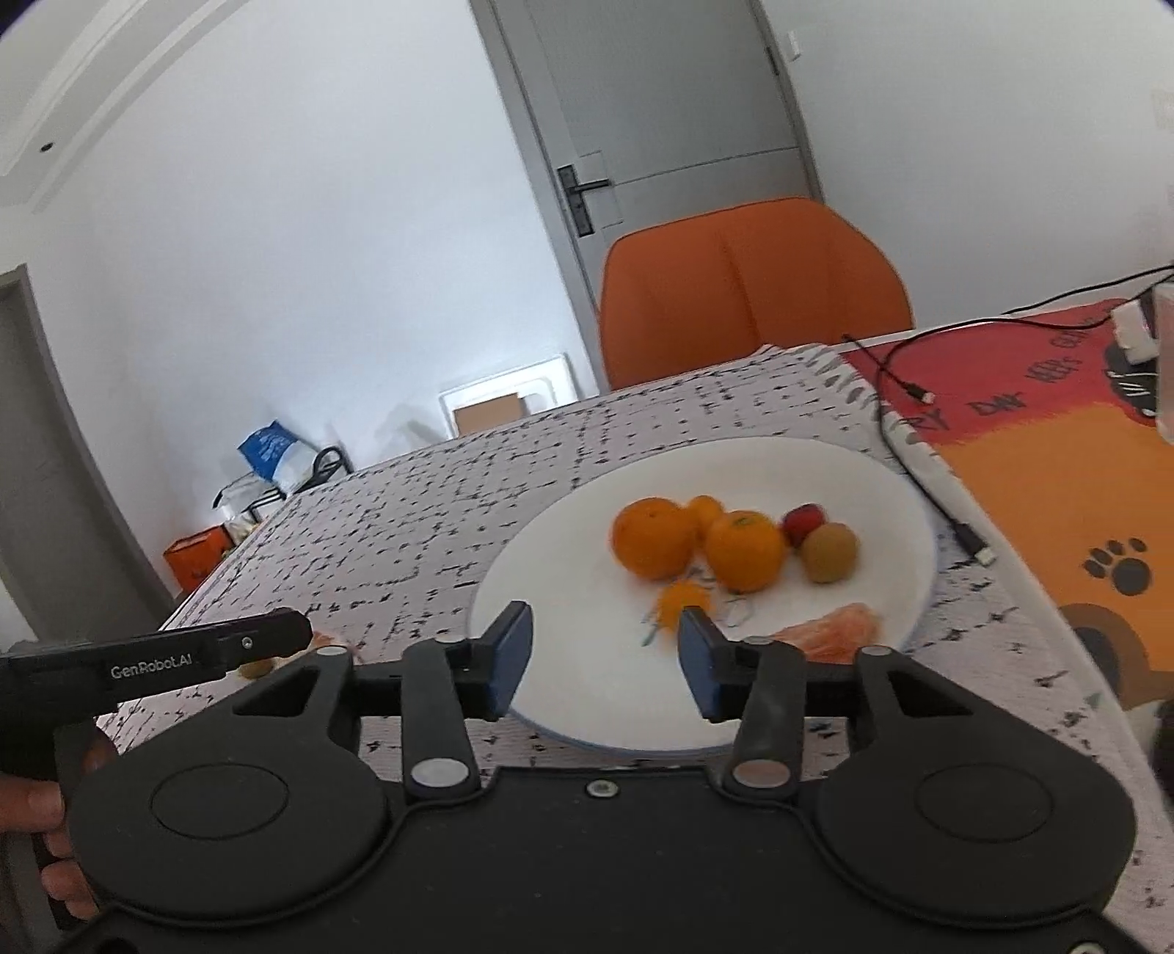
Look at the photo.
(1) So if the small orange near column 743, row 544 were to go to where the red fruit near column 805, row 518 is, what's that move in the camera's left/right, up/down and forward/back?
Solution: Right by 3.3 centimetres, up by 1.0 centimetres, forward by 1.1 centimetres.
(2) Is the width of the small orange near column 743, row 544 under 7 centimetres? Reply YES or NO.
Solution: YES.
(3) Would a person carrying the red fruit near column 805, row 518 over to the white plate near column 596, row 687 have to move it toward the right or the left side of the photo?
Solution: Left.
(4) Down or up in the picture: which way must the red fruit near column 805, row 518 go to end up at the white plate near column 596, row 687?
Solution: Down.
